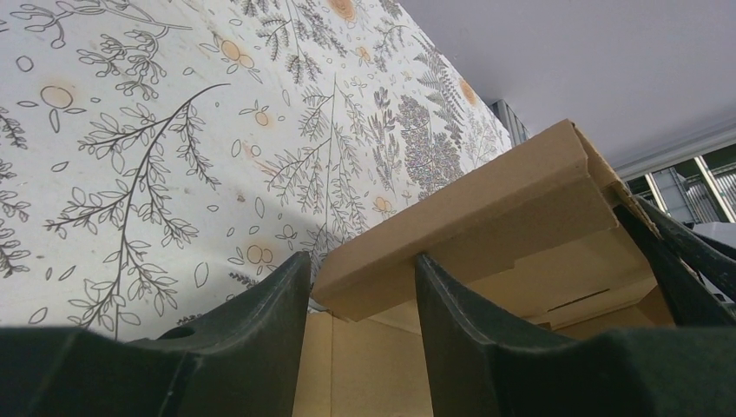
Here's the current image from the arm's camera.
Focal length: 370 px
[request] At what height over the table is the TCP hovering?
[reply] 5.0 cm
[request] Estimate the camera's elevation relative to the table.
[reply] 14.8 cm
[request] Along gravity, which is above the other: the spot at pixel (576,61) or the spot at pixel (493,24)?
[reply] the spot at pixel (576,61)
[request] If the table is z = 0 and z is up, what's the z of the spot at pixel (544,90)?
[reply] 6.2 cm
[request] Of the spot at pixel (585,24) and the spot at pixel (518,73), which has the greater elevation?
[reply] the spot at pixel (585,24)
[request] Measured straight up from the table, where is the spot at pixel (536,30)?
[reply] 9.5 cm
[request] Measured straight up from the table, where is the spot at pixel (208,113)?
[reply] 0.0 cm
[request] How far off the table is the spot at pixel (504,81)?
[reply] 2.1 cm
